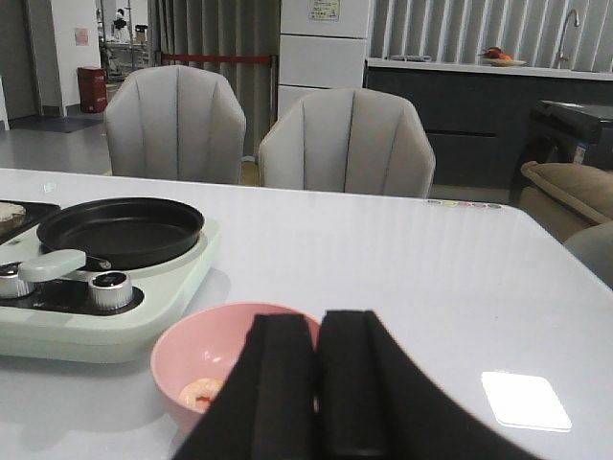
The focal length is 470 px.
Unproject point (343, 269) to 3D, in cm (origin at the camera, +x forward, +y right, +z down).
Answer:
(60.6, 5.1, 6.5)

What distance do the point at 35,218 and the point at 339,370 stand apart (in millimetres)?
568

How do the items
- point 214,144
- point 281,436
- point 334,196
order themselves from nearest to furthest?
point 281,436, point 334,196, point 214,144

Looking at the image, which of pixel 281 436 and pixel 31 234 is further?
pixel 31 234

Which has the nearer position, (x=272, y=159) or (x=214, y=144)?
(x=272, y=159)

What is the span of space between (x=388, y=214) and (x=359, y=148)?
1.830ft

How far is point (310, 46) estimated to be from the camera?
10.288 ft

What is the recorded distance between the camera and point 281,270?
1.938ft

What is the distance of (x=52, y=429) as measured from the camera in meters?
0.341

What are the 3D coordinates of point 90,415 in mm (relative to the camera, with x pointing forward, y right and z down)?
(355, -159, 146)

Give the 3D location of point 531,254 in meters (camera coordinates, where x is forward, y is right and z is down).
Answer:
(0.690, 0.330, 0.051)

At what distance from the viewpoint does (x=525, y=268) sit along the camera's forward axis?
0.642 m

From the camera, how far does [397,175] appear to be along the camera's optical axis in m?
1.277

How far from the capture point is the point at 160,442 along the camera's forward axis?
33.4 centimetres

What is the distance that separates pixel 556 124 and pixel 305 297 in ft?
5.802

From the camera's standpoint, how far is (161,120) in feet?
5.745

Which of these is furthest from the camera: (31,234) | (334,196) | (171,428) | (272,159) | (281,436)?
(272,159)

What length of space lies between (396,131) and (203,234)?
87.9 centimetres

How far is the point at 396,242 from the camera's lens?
70.2cm

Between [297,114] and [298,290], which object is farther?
[297,114]

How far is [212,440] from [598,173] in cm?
161.0

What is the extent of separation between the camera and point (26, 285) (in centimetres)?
39.1

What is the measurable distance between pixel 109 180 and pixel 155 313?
0.603 meters
